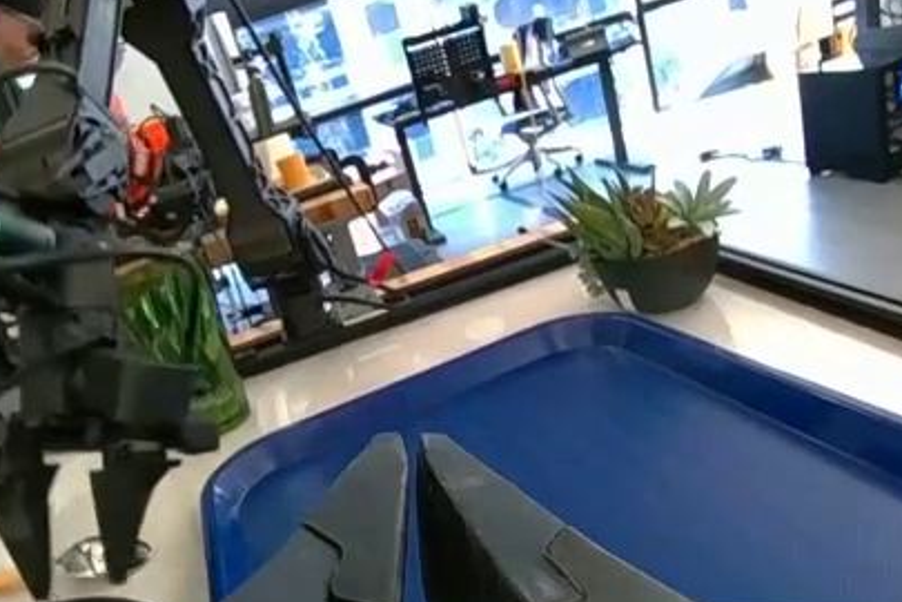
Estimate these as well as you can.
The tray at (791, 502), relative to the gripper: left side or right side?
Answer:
Going by the photo, right.
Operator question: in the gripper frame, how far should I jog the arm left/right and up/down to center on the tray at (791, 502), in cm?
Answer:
Move 19.7cm to the right and 13.2cm down.
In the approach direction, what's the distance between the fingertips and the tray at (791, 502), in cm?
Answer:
Something like 20.0cm.
